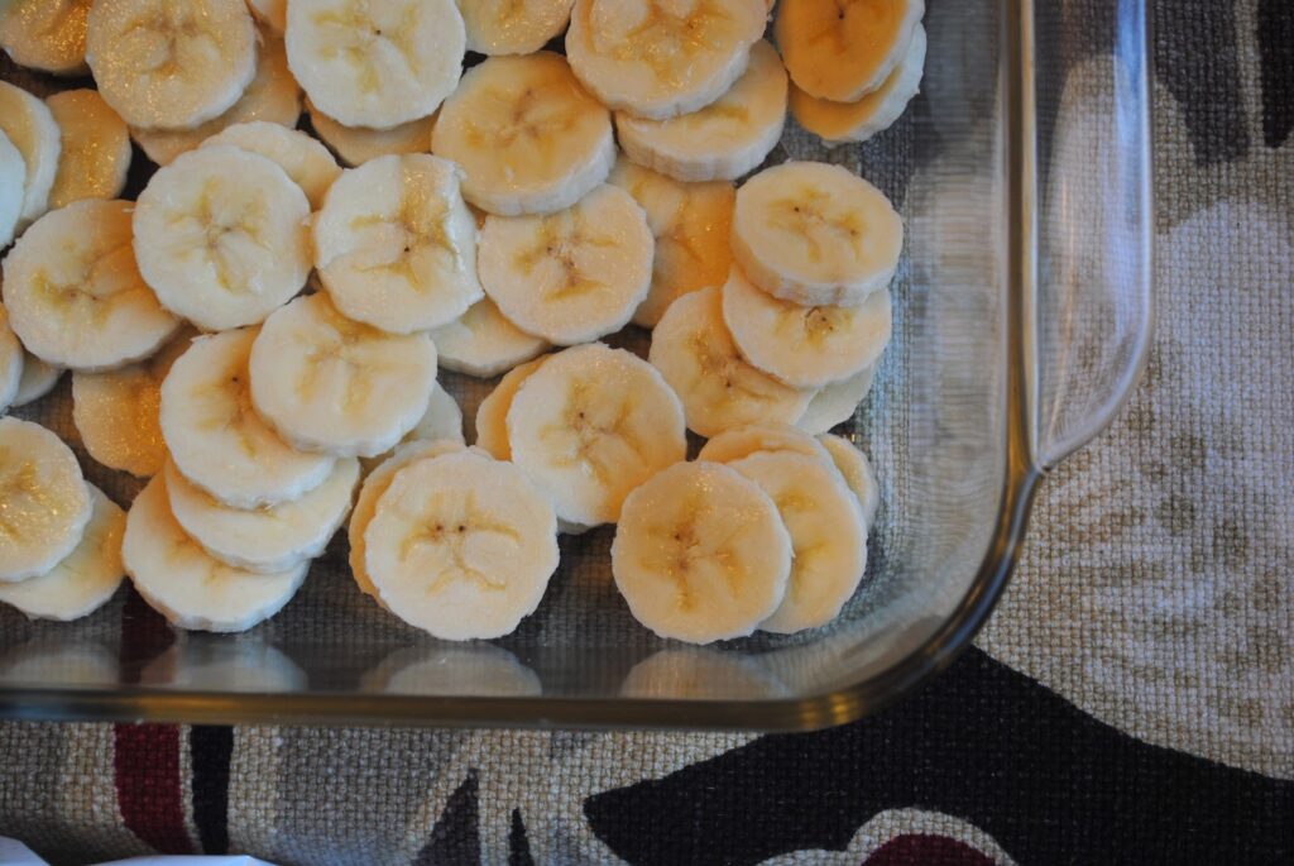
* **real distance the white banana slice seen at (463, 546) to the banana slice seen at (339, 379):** 33 millimetres
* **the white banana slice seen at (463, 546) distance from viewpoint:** 298 millimetres
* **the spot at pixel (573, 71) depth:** 313 millimetres
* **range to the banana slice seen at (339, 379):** 299 millimetres
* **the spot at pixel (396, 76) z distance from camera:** 307 millimetres
